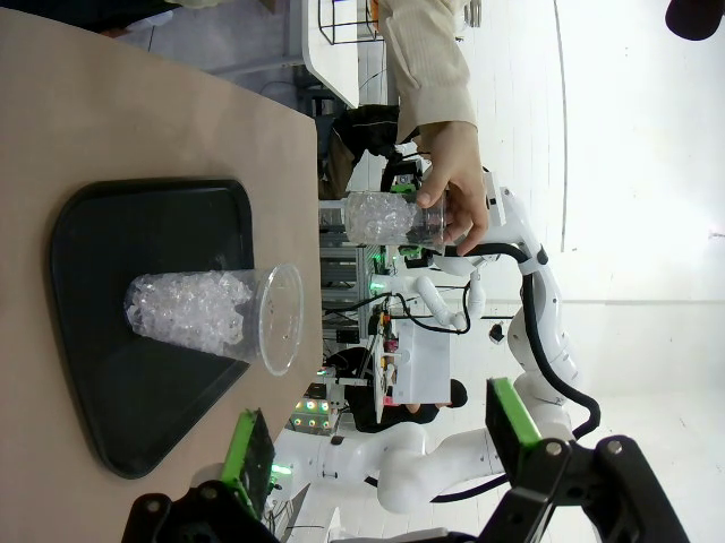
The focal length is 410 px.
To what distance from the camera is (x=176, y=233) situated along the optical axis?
397 millimetres

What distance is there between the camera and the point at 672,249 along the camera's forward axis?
3.689 metres

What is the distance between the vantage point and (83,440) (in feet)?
0.865

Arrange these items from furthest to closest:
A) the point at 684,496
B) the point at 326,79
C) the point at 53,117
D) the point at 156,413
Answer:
the point at 684,496 → the point at 326,79 → the point at 156,413 → the point at 53,117

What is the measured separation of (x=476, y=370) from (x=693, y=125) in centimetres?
375.5

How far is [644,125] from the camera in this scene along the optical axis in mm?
3387

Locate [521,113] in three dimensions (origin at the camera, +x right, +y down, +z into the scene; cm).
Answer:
(147.9, -178.9, 359.6)

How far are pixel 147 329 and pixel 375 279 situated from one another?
235.0 cm

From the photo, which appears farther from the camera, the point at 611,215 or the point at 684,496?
the point at 611,215

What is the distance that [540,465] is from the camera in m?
0.092

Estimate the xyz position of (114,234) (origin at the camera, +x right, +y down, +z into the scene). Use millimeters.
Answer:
(-223, -52, 304)

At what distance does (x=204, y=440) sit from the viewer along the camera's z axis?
1.523 feet

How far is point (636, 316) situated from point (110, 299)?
16.030 ft

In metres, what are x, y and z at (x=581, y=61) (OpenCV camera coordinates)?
(2.140, -2.378, 3.320)

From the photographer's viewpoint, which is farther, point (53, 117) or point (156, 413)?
point (156, 413)

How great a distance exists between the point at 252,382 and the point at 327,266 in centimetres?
220.4

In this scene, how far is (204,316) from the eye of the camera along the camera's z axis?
30.2 cm

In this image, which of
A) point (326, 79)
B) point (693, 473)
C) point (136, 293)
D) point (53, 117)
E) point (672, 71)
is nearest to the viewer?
point (53, 117)

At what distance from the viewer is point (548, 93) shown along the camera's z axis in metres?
3.487

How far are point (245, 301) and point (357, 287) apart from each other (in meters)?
2.307

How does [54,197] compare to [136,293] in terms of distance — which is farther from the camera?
[136,293]

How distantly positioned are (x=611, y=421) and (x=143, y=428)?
4.629 m

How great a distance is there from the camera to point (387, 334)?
2904mm
